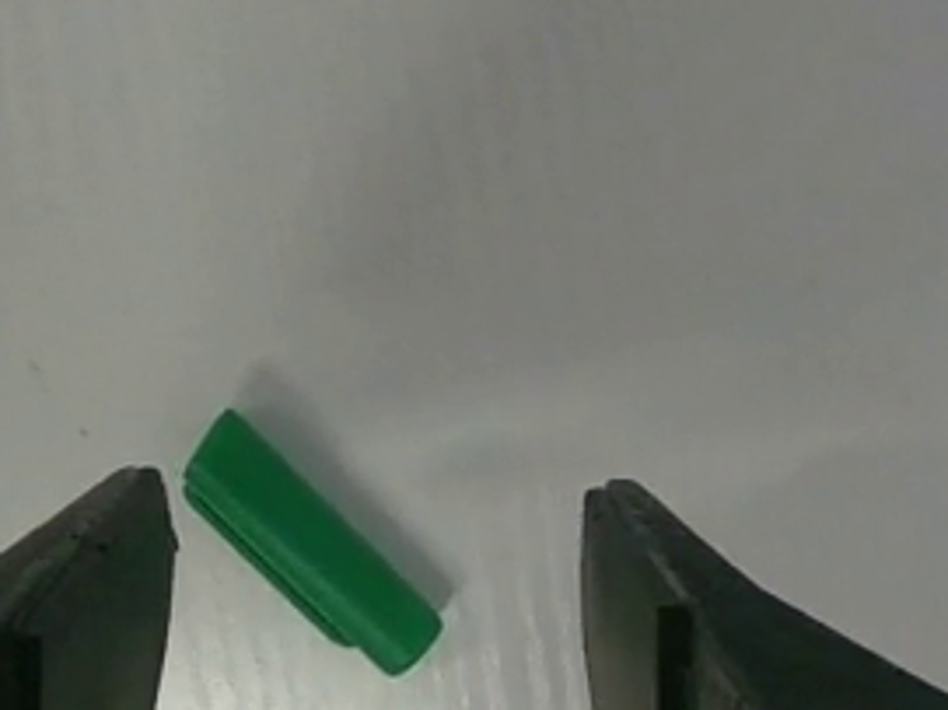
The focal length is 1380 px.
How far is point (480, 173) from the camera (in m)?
0.184
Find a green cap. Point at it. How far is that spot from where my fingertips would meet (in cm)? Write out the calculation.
Where the fingertips would meet: at (400, 488), depth: about 14.9 cm
Green cap: at (281, 526), depth: about 18.2 cm
Ahead = object depth - fingertip depth = 18.2 - 14.9 = 3.3 cm
Right of the fingertips: about -1.6 cm
Down from the fingertips: about 0.9 cm
Total distance = sqrt(ahead^2 + right^2 + down^2) = sqrt(3.3^2 + (-1.6)^2 + 0.9^2) = 3.8 cm
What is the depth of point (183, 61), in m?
0.184
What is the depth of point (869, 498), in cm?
18.8
